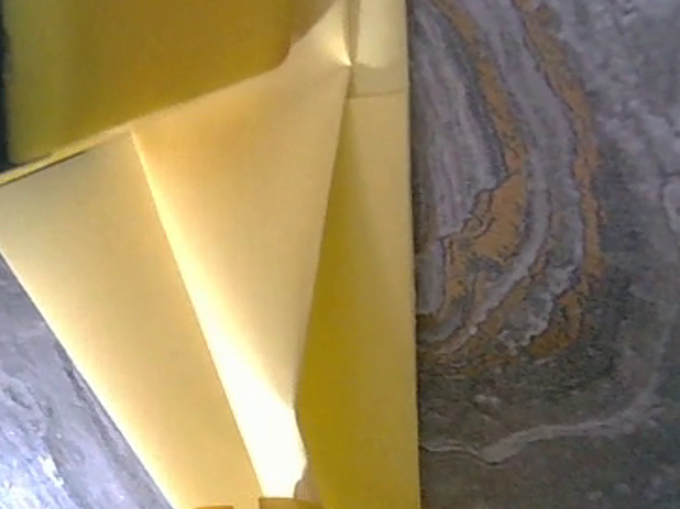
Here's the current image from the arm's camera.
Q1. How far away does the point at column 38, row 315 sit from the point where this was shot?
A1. 13 cm

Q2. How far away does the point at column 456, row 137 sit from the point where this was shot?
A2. 9 cm

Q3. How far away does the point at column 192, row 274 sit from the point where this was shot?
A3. 10 cm

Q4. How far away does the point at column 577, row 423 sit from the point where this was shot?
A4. 8 cm

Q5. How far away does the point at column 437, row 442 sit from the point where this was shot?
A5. 9 cm

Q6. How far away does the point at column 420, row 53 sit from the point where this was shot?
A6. 9 cm

